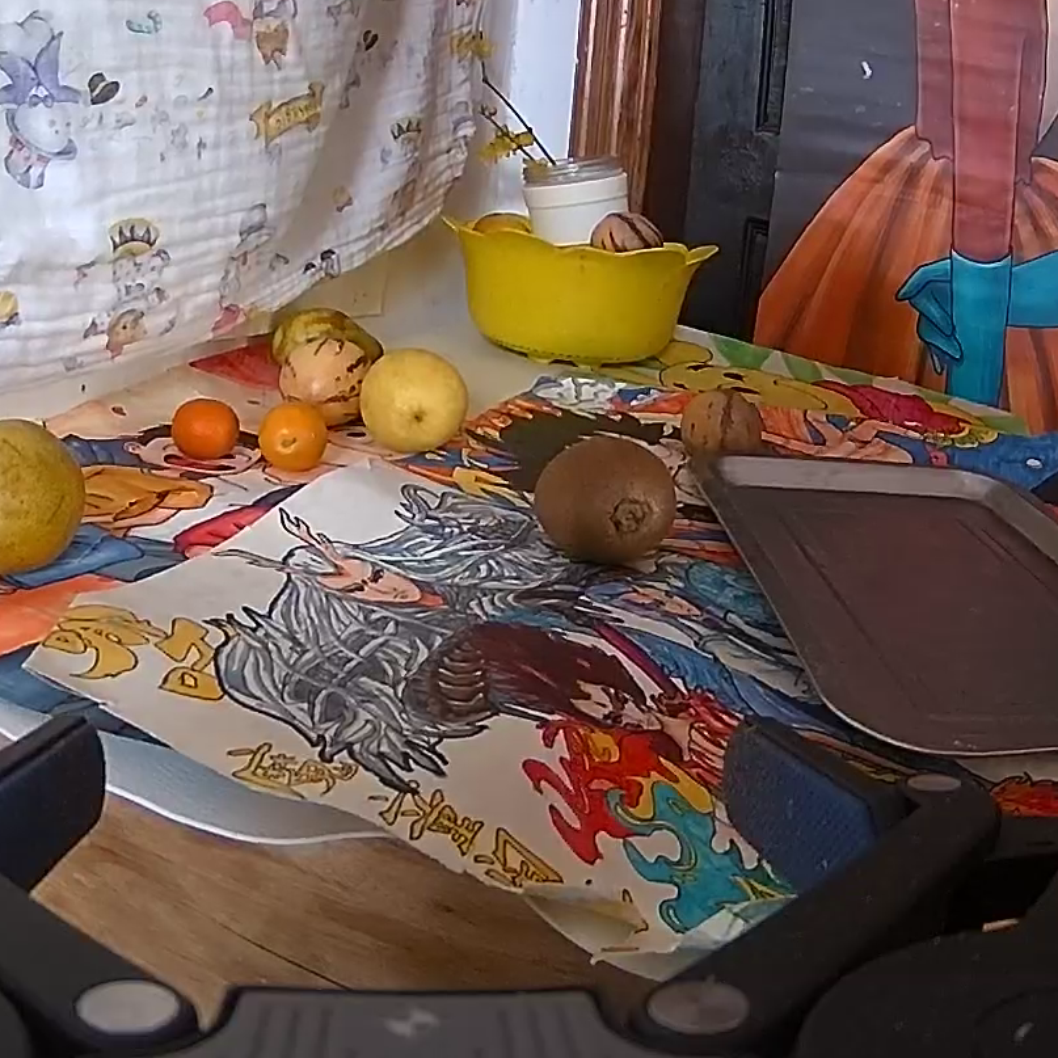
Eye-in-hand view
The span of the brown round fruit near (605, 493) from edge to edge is 0.056 metres.
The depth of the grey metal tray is 0.356 metres.
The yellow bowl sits 0.706 metres from the camera.
